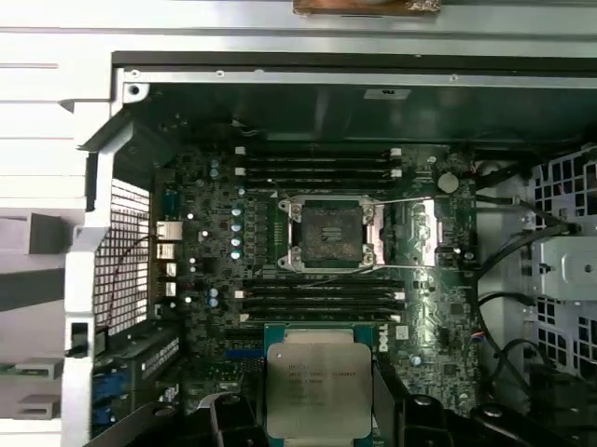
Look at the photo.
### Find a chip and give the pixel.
(x=317, y=387)

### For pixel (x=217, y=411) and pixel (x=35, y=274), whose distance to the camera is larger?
Pixel (x=35, y=274)

